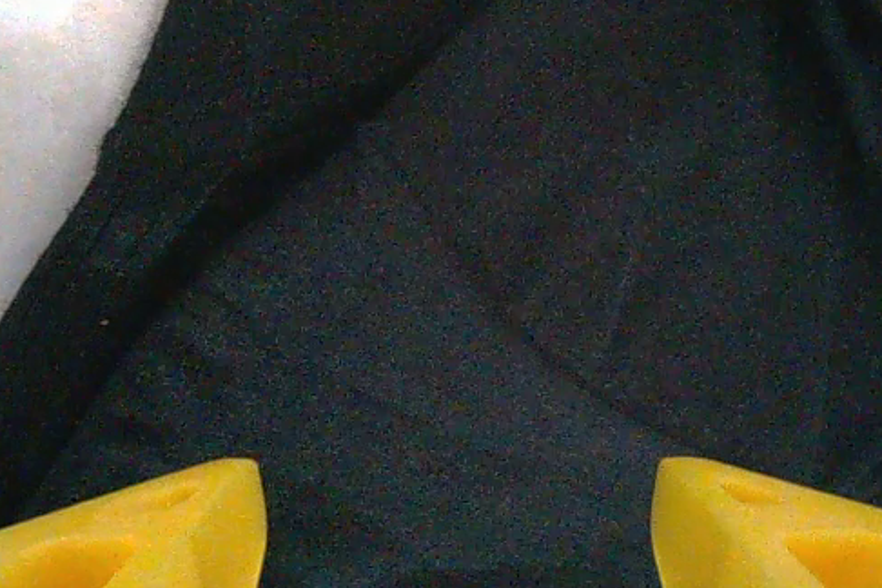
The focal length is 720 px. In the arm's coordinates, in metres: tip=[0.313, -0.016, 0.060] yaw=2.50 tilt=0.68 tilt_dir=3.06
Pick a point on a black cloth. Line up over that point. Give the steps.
Black cloth: at (509, 196)
Where the gripper would land: (326, 406)
Offset right in the picture ≈ 0.038 m
Offset up in the picture ≈ 0.036 m
Picture right, in the arm's axes = (cos(yaw), sin(yaw)) = (cos(2.50), sin(2.50)) = (-0.801, 0.598)
Picture up, in the arm's axes = (-sin(yaw), cos(yaw)) = (-0.598, -0.801)
Move = offset right × picture right + offset up × picture up = 0.038 × (-0.801, 0.598) + 0.036 × (-0.598, -0.801) = (-0.052, -0.006) m
Goal = tip + move = (0.313, -0.016) + (-0.052, -0.006) = (0.261, -0.022) m
Distance to move = √((-0.052)² + (-0.006)²) = 0.052 m
Lined up before moving (within 0.02 m)? 0.052 ≥ 0.02, so no
